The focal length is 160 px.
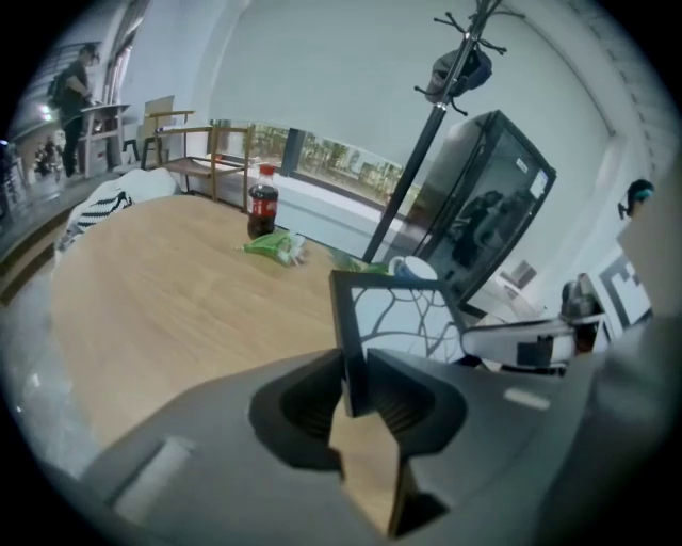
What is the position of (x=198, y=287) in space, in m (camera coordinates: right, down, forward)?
(-0.223, 0.028, 0.190)

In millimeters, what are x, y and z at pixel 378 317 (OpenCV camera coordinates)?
(26, 40, 127)

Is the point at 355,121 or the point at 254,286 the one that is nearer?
the point at 254,286

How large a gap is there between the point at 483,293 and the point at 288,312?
4.769ft

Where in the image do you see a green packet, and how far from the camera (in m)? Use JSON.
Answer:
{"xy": [272, 246], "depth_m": 0.276}

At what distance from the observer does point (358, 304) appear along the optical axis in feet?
0.418

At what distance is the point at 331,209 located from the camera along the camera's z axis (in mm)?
910

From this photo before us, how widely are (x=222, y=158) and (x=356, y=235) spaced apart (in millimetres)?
1349

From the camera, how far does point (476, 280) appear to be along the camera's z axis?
59.1 centimetres

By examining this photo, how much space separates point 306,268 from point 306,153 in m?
1.144

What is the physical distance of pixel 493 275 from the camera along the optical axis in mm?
1014

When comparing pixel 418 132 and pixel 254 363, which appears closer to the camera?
pixel 254 363

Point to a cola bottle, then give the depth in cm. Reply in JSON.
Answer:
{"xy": [263, 204], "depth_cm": 26.5}

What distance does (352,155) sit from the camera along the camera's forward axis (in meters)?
0.994

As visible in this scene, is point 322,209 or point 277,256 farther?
point 322,209

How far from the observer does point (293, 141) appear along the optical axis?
0.887 metres

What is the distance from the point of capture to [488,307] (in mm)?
1129

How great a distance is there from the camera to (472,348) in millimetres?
118

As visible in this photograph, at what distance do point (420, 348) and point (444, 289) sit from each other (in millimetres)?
74
